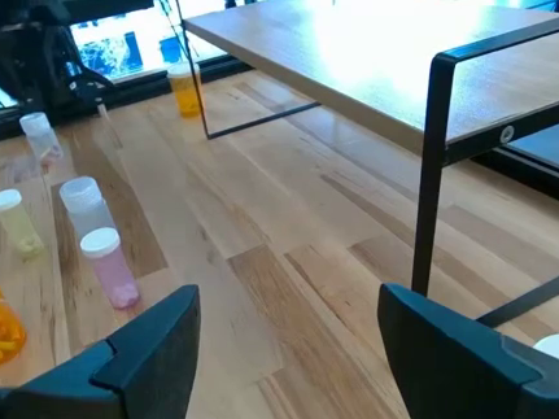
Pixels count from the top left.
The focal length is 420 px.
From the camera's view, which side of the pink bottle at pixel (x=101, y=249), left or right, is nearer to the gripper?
right
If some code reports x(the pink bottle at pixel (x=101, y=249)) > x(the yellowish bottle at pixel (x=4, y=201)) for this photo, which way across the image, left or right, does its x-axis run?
right
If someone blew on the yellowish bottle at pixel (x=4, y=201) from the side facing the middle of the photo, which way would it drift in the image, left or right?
left
